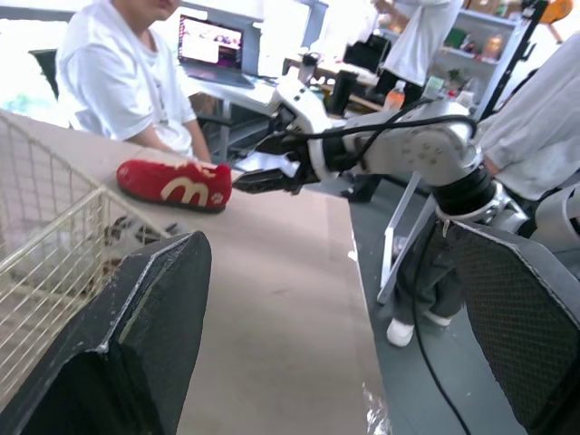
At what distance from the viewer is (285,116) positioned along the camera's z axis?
388 mm

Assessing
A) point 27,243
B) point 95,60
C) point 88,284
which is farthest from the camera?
point 95,60

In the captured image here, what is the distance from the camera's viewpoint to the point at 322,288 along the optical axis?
0.440m

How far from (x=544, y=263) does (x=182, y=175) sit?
1.541 feet

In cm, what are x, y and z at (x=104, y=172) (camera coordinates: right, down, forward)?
(-28.8, -6.6, 53.7)

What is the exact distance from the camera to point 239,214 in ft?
1.780

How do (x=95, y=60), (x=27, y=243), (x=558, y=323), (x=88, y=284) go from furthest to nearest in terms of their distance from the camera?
1. (x=95, y=60)
2. (x=88, y=284)
3. (x=27, y=243)
4. (x=558, y=323)

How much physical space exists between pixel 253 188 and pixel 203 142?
853mm

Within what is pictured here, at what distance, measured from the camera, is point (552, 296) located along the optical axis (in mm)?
62

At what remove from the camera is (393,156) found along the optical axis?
13.82 inches

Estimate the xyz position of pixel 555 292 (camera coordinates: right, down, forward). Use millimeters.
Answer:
(46, 13, 63)

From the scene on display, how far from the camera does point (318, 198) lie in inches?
26.02

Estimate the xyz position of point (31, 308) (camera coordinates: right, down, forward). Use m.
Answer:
(-0.227, 0.079, 0.303)

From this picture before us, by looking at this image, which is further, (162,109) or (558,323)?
(162,109)

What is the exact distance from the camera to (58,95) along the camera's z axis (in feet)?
3.119

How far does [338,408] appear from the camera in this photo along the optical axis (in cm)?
30.6

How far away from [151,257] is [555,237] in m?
0.344

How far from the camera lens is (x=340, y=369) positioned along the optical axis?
34.3 cm

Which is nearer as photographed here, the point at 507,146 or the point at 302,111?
the point at 302,111

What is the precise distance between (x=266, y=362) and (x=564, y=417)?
0.292 metres

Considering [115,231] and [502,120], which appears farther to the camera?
[502,120]

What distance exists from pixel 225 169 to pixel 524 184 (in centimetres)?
92.3
